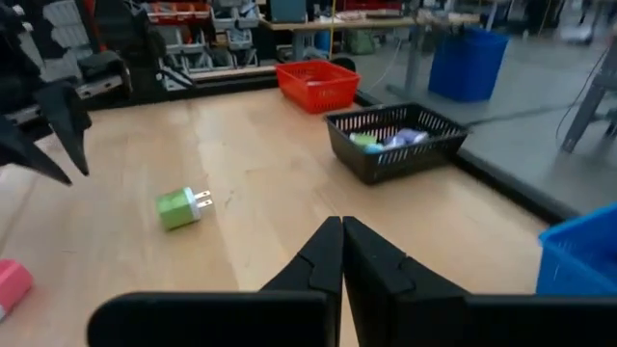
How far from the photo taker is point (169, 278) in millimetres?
255

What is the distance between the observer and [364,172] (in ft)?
1.17

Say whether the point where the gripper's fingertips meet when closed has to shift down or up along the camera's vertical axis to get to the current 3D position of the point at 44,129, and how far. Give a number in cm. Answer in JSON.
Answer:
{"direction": "up", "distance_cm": 5.8}

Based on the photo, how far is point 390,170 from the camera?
362mm

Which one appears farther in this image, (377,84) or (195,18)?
(377,84)

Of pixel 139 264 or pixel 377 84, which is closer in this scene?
pixel 139 264

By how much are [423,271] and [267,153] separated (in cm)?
37.5

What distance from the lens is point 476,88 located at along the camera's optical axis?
2658mm

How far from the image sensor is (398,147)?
0.34m

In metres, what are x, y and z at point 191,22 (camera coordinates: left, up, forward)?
(0.745, 0.948, 1.945)

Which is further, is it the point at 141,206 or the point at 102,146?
the point at 102,146

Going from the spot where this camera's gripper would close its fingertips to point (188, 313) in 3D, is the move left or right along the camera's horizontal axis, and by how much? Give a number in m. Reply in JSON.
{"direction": "left", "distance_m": 0.025}

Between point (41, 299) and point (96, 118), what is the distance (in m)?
0.39

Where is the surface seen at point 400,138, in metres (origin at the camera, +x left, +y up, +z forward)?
(-0.116, 0.047, 0.407)

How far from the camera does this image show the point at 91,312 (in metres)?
0.23

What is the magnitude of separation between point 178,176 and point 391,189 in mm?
255

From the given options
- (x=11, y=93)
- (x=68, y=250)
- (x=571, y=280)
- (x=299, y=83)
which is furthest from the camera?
(x=299, y=83)

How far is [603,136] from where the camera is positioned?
7.199ft

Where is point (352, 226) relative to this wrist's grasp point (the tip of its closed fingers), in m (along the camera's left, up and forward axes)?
(-0.002, 0.003, -0.013)

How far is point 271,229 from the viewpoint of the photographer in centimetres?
30.4

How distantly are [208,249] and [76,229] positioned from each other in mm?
138

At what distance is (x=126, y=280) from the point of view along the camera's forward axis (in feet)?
0.83

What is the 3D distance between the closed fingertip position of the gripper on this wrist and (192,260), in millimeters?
205

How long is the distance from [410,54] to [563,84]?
1776 mm

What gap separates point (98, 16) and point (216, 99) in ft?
0.72

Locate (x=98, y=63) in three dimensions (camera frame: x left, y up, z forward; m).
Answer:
(0.200, 0.105, 0.293)

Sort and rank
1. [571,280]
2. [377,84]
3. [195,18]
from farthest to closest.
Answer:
[377,84] > [195,18] > [571,280]
